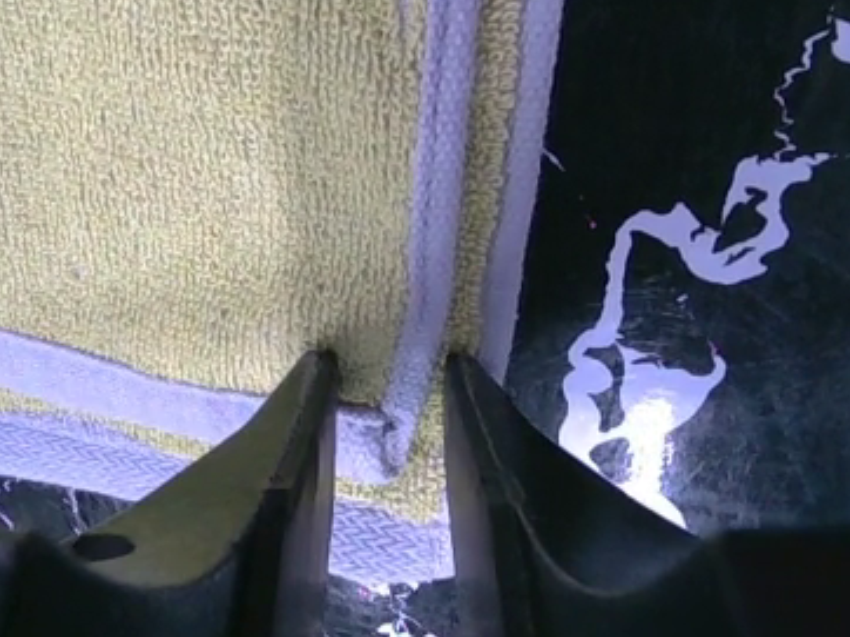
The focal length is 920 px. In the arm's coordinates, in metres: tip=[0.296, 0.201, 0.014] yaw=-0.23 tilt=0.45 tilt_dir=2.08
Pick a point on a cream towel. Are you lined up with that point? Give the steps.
Cream towel: pixel (78, 88)
Spot straight below the gripper: (388, 376)
Error right in the image ≈ -0.047 m
Error up in the image ≈ 0.044 m
Image right, in the arm's axes = (cos(yaw), sin(yaw)) = (cos(-0.23), sin(-0.23)) = (0.974, -0.228)
Image up, in the arm's axes = (-sin(yaw), cos(yaw)) = (0.228, 0.974)
Move = error right × image right + error up × image up = -0.047 × (0.974, -0.228) + 0.044 × (0.228, 0.974) = (-0.036, 0.054) m
Goal = tip + move = (0.296, 0.201) + (-0.036, 0.054) = (0.260, 0.255) m
Length of the move = √((-0.036)² + 0.054²) = 0.065 m
Lined up (within 0.02 m)? 0.065 ≥ 0.02, so no
